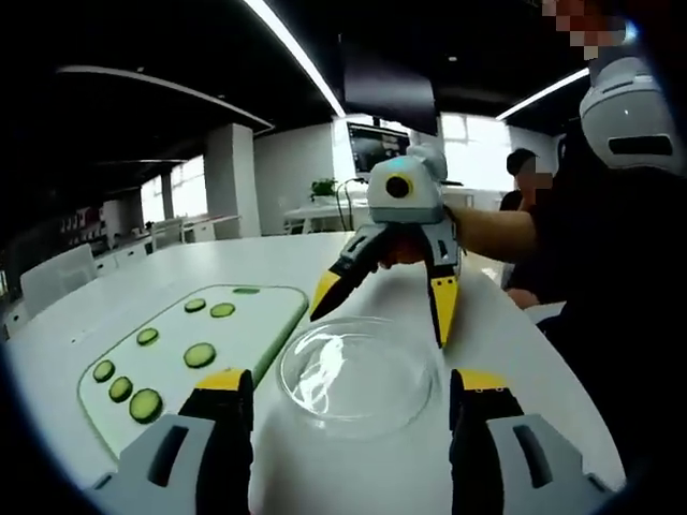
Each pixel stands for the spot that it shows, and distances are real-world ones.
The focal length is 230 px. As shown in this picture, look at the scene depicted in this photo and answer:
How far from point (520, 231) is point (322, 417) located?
0.375 m

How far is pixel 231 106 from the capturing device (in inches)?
106.04

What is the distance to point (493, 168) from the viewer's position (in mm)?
3947

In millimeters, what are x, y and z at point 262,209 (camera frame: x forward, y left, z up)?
(4885, 2034, 1207)

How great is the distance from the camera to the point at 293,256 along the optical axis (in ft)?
1.584

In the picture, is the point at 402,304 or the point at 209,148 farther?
the point at 209,148

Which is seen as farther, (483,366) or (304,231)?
(304,231)

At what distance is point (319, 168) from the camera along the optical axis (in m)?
4.510

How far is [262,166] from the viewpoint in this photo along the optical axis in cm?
463.9

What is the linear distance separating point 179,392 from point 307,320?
14.9cm

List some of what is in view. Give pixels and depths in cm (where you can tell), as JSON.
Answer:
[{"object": "monitor", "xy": [376, 146], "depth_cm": 85.7}, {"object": "clear petri dish", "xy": [356, 372]}, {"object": "pale green-edged cutting board", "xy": [258, 313], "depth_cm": 23.5}, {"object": "white table", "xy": [162, 285], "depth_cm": 34.5}]

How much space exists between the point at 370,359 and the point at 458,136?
5215mm

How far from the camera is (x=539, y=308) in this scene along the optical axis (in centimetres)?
33.2

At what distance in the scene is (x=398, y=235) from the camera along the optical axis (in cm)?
24.7

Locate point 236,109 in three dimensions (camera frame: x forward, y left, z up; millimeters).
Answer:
(2891, 1956, 2613)

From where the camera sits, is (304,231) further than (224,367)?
Yes

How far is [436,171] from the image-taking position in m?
0.210

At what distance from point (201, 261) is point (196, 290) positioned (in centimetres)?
25.0
